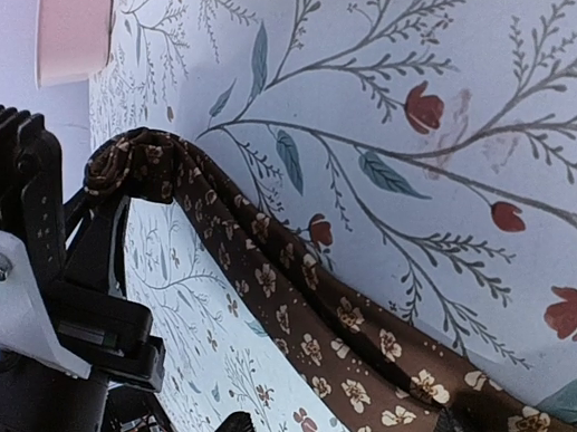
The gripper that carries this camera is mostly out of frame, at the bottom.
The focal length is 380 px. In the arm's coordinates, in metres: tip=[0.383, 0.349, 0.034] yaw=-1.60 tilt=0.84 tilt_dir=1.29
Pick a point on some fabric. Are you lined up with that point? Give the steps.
Fabric: pixel (386, 378)
Where the gripper would land if lowered straight down: (389, 395)
Gap right in the picture ~ -0.003 m
Gap up in the picture ~ 0.003 m
Picture right, in the arm's axes = (cos(yaw), sin(yaw)) = (cos(-1.60), sin(-1.60)) = (-0.029, -1.000)
Picture up, in the arm's axes = (-sin(yaw), cos(yaw)) = (1.000, -0.029)
Move = gap right * picture right + gap up * picture up = -0.003 * (-0.029, -1.000) + 0.003 * (1.000, -0.029) = (0.003, 0.003) m
Goal = tip + move = (0.383, 0.349) + (0.003, 0.003) = (0.386, 0.352) m
Distance to move = sqrt(0.003**2 + 0.003**2) = 0.004 m
Lined up (within 0.02 m)? 0.004 < 0.02, so yes
